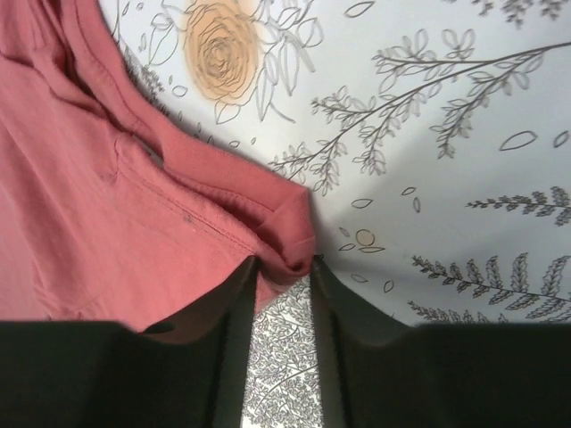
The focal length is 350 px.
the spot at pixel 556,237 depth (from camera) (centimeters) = 9.7
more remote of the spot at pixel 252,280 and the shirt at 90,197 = shirt at 90,197
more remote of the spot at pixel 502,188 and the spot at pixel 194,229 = spot at pixel 194,229
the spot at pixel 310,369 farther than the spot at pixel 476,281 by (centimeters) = 6.7
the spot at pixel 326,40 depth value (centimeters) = 11.2
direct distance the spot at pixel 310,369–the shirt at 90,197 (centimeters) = 16.8
